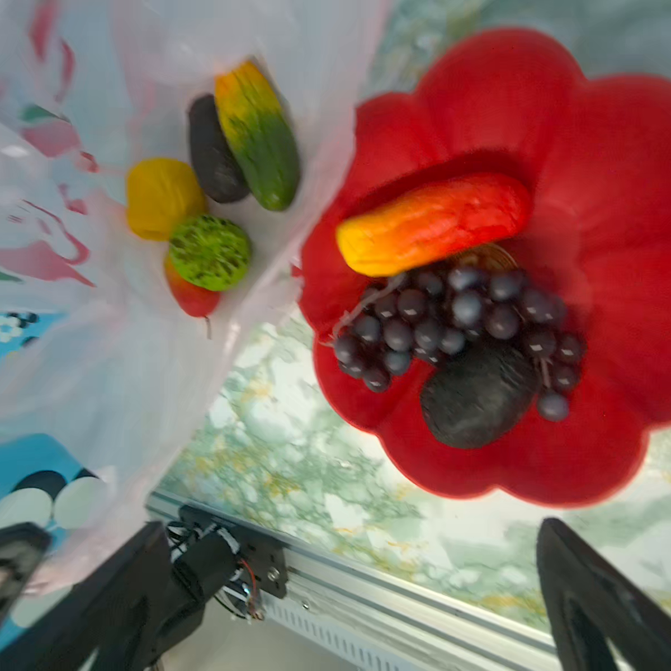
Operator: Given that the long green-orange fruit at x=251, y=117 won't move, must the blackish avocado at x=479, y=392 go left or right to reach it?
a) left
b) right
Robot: a
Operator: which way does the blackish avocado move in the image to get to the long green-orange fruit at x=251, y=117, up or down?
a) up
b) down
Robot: a
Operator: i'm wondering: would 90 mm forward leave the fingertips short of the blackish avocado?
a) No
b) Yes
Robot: b
